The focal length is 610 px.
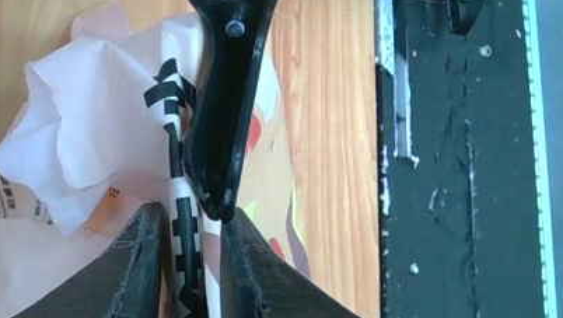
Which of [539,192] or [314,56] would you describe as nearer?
[314,56]

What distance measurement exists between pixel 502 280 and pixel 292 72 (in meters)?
0.18

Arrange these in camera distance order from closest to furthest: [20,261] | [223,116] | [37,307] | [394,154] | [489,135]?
1. [37,307]
2. [223,116]
3. [20,261]
4. [394,154]
5. [489,135]

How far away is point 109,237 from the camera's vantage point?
15.2 centimetres

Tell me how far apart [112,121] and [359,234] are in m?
0.23

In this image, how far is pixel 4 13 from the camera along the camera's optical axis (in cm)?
27.1

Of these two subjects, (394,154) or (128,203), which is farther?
(394,154)

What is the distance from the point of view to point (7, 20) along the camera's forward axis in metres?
0.27

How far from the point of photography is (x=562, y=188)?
426mm

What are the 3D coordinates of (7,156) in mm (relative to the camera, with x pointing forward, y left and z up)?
(142, 68, 1)

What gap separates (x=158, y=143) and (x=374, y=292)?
0.805 feet

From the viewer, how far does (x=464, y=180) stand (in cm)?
38.9

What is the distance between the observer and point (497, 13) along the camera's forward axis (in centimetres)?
42.0

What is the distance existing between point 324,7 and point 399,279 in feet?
0.53

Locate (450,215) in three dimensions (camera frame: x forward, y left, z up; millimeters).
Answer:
(380, -99, -33)

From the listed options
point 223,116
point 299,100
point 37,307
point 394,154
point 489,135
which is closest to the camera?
point 37,307

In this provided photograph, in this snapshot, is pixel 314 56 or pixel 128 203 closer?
pixel 128 203

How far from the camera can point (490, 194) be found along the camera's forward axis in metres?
0.39

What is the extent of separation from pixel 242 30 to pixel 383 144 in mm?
250

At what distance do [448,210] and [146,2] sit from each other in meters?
0.21

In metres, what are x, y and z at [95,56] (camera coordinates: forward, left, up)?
(0.137, 0.044, 0.024)

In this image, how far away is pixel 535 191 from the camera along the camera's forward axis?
41.3cm

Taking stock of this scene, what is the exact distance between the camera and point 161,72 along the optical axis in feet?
0.43
